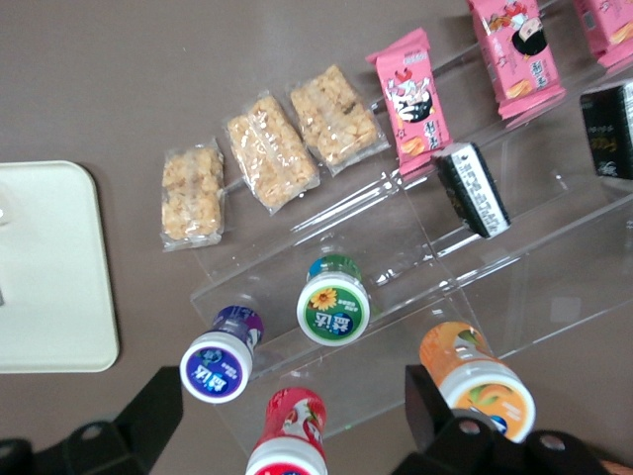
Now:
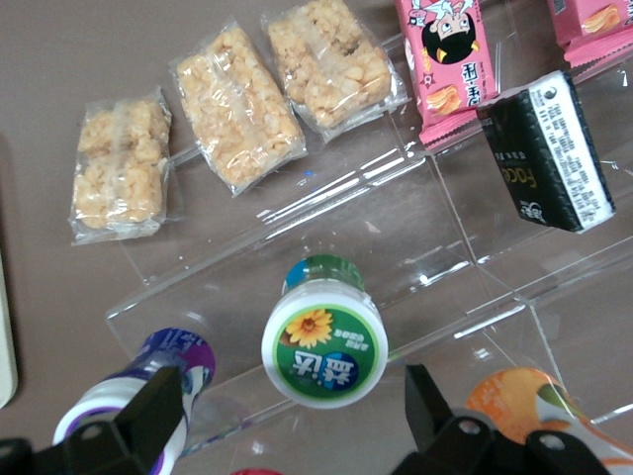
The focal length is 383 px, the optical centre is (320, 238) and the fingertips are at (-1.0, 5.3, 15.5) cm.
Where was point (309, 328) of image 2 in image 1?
[323, 299]
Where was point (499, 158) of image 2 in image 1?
[444, 190]
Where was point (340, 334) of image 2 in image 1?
[341, 302]
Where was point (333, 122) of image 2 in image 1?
[338, 162]
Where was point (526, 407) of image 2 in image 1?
[449, 342]
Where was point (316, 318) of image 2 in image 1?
[327, 293]
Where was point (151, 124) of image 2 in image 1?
[211, 165]
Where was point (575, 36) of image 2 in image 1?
[502, 99]
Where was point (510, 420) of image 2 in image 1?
[440, 349]
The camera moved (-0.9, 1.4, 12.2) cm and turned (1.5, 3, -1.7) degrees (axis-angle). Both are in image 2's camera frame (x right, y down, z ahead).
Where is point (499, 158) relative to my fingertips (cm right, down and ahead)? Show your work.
In image 1: (444, 190)
Lens distortion: small
Corrected for the turn = (444, 190) rotated by (-1.5, -3, 1.7) degrees = (423, 204)
Shift in x = 423 - 499 = -76 px
Pixels from centre = 423 - 320 = 103 px
Depth = (focal length * move right - pixels from centre * move ahead) / shift = (383 * (-0.9) - 103 * 12.2) / (-76) = (-344.7 - 1256.6) / (-76) = -1601.3 / (-76) = 21.1 cm
Right of the camera = (x - centre x) * depth / focal length = (499 - 320) * 21.1 / 383 = 9.9 cm
Down from the camera = (y - centre y) * depth / focal length = (158 - 238) * 21.1 / 383 = -4.4 cm
Offset = (right, down, depth) - fingertips = (9.9, -4.4, 21.1) - (-1.0, 5.3, 15.5) = (10.9, -9.7, 5.6) cm
Between the fingers? no
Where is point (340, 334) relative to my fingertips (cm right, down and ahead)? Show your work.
In image 1: (341, 302)
Lens distortion: small
Corrected for the turn = (341, 302) rotated by (-1.5, -3, 1.7) degrees = (319, 313)
Shift in x = 319 - 340 = -21 px
Pixels from centre = 319 - 320 = -1 px
Depth = (focal length * move right - pixels from centre * move ahead) / shift = (383 * (-0.9) - (-1) * 12.2) / (-21) = (-344.7 - (-12.2)) / (-21) = -332.5 / (-21) = 15.8 cm
Right of the camera = (x - centre x) * depth / focal length = (340 - 320) * 15.8 / 383 = 0.8 cm
Down from the camera = (y - centre y) * depth / focal length = (334 - 238) * 15.8 / 383 = 4.0 cm
Offset = (right, down, depth) - fingertips = (0.8, 4.0, 15.8) - (-1.0, 5.3, 15.5) = (1.8, -1.3, 0.3) cm
Between the fingers? maybe
